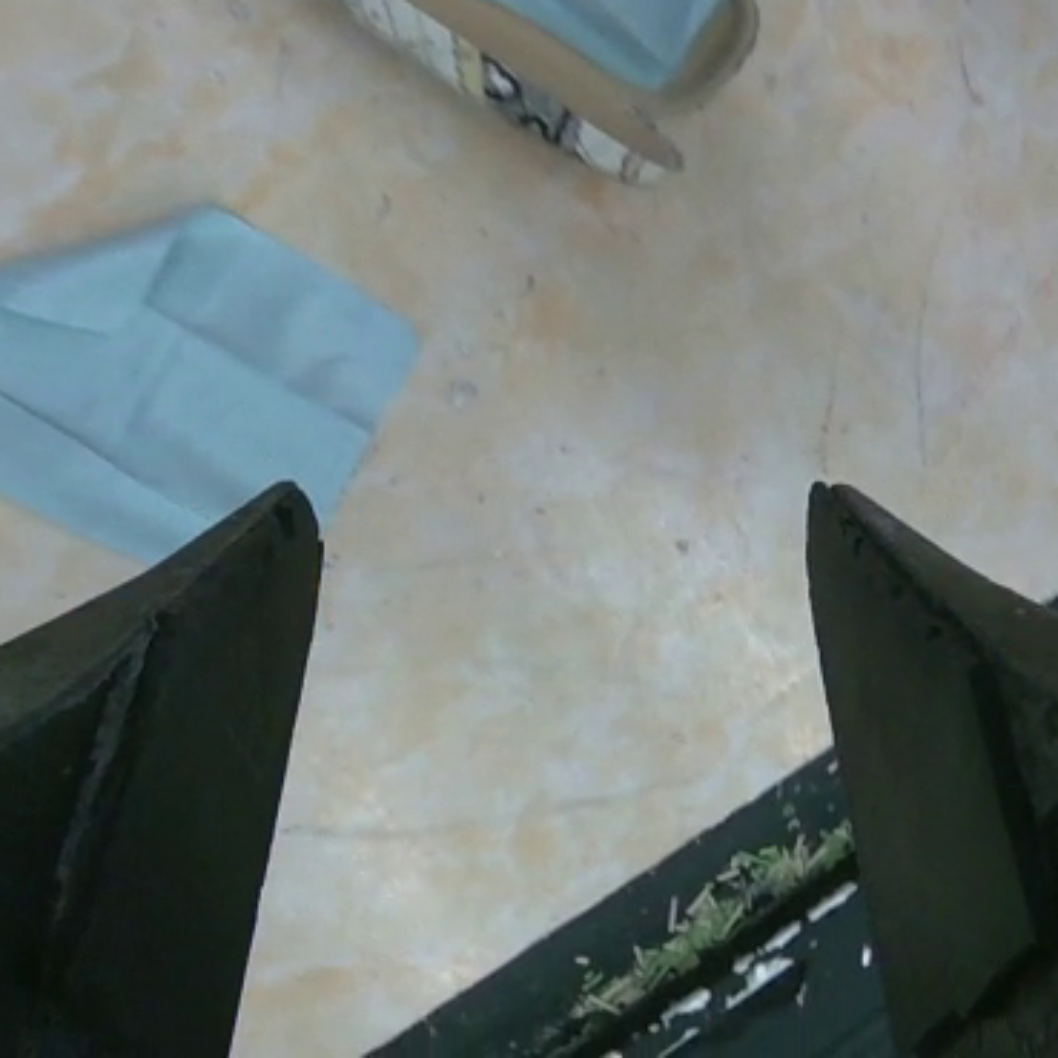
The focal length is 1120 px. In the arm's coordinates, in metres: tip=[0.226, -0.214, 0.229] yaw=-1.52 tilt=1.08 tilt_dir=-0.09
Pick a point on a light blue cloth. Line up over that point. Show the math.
Light blue cloth: at (130, 382)
Spot straight below the gripper: (408, 561)
Offset right in the picture ≈ -0.085 m
Offset up in the picture ≈ 0.052 m
Picture right, in the arm's axes = (cos(yaw), sin(yaw)) = (cos(-1.52), sin(-1.52)) = (0.051, -0.999)
Picture up, in the arm's axes = (-sin(yaw), cos(yaw)) = (0.999, 0.051)
Move = offset right × picture right + offset up × picture up = -0.085 × (0.051, -0.999) + 0.052 × (0.999, 0.051) = (0.048, 0.088) m
New position = tip + move = (0.226, -0.214) + (0.048, 0.088) = (0.274, -0.126) m
Distance to move = √(0.048² + 0.088²) = 0.100 m
Lined up before moving (within 0.02 m)? 0.100 ≥ 0.02, so no
